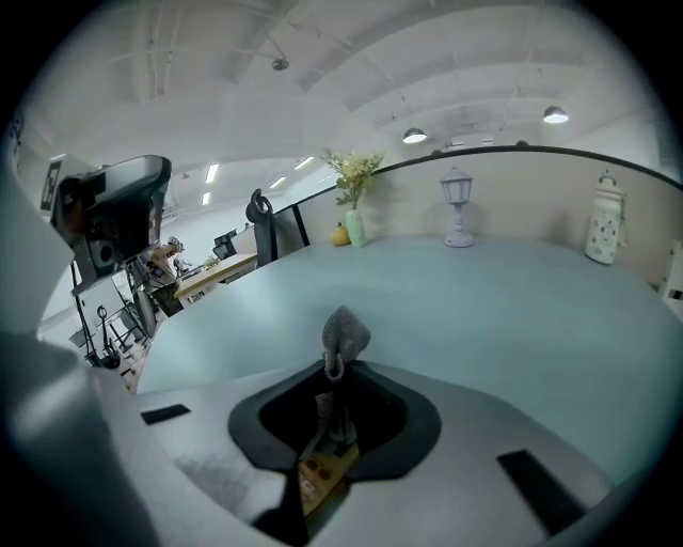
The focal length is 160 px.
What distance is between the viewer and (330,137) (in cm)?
289.1

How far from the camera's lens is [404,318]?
7.59 inches

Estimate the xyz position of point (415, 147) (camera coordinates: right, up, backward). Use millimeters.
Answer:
(2431, 4352, -4251)

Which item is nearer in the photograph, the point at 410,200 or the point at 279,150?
the point at 410,200

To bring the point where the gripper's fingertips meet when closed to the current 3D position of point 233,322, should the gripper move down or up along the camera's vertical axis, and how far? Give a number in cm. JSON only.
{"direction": "down", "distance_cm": 4.0}

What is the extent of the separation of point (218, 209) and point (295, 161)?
3.123m

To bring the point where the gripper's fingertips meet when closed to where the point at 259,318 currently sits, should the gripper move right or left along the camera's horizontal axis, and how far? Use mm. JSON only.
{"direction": "left", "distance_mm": 151}

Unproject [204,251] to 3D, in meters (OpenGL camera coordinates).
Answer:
(-4.666, 0.897, -4.415)

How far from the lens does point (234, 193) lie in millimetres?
4500

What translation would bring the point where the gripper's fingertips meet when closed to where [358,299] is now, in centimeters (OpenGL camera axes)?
(3.2, 1.8, -15.6)

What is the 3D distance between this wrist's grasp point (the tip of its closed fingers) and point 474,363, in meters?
0.128

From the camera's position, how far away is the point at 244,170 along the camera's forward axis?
3.741m

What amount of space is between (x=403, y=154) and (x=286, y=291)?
241.84 inches

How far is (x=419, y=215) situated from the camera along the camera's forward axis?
0.484m

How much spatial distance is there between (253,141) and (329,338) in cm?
322.2

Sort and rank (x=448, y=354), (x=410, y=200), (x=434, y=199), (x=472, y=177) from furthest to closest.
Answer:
(x=410, y=200) → (x=434, y=199) → (x=472, y=177) → (x=448, y=354)

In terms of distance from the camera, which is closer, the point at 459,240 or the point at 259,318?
the point at 259,318

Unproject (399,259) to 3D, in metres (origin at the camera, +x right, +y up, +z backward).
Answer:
(0.135, 0.045, -0.370)

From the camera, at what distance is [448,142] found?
147.31 inches

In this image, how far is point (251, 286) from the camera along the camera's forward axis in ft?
1.562

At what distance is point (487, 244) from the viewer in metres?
0.323

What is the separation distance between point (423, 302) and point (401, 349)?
8.6 cm

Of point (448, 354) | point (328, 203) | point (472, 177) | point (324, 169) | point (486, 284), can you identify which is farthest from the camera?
point (324, 169)

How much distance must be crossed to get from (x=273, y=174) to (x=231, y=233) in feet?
11.289

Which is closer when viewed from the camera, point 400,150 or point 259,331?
point 259,331

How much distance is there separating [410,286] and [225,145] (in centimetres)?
303.4

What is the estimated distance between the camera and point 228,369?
17.7 cm
